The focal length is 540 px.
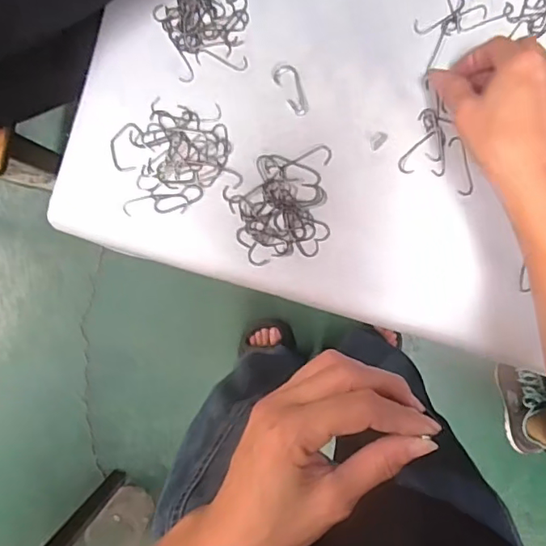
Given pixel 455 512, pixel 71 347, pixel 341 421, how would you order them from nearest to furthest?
1. pixel 341 421
2. pixel 455 512
3. pixel 71 347

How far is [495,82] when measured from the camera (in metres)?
0.33

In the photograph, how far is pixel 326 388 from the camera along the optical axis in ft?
0.87

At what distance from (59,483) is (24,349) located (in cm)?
30.1

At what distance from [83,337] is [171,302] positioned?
19.5 cm

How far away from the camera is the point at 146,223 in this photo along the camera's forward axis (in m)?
0.43

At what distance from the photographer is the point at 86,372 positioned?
3.995 ft

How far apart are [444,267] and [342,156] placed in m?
0.12

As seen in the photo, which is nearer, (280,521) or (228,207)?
(280,521)

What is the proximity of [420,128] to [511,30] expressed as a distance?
4.00 inches

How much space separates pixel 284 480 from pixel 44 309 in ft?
3.60

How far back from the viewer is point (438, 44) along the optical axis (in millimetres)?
415

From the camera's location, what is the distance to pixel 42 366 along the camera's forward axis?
3.993 feet

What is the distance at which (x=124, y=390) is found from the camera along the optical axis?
122.3 cm

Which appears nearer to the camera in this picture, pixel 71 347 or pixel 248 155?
pixel 248 155

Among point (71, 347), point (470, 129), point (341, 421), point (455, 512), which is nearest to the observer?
point (341, 421)

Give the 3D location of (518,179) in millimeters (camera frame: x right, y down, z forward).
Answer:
(144, -55, 309)

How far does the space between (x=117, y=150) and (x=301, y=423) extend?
0.893ft

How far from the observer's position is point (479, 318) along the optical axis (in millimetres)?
412

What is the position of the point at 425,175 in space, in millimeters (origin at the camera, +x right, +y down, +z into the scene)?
(119, -75, 415)

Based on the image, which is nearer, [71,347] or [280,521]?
[280,521]

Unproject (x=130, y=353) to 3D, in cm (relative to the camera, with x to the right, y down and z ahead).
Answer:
(-30.7, 17.8, 122.4)

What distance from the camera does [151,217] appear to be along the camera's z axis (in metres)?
0.43
